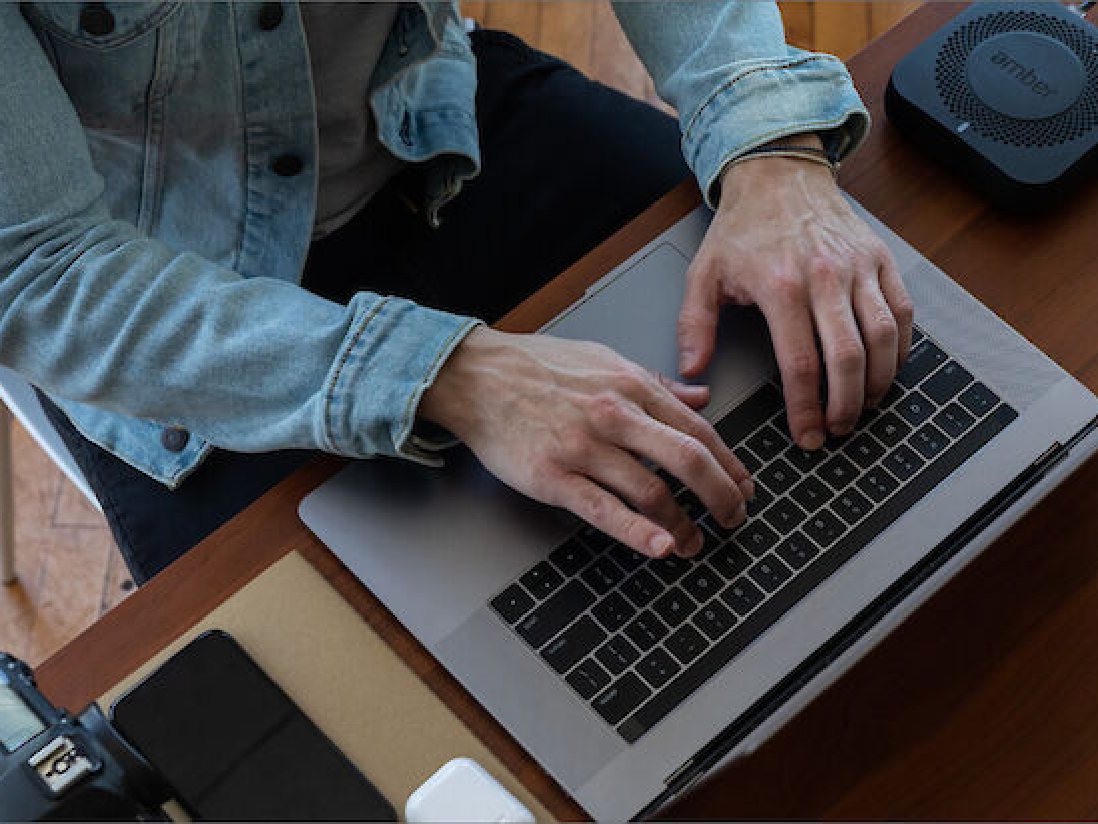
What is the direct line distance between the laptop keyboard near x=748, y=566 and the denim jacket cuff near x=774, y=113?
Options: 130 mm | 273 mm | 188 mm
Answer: 273 mm
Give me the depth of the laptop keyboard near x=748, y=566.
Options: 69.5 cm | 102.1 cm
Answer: 102.1 cm
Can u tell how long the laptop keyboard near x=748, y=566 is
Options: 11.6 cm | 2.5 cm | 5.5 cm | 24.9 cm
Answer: 24.9 cm
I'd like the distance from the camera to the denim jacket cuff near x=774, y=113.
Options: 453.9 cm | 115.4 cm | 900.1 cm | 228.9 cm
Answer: 115.4 cm
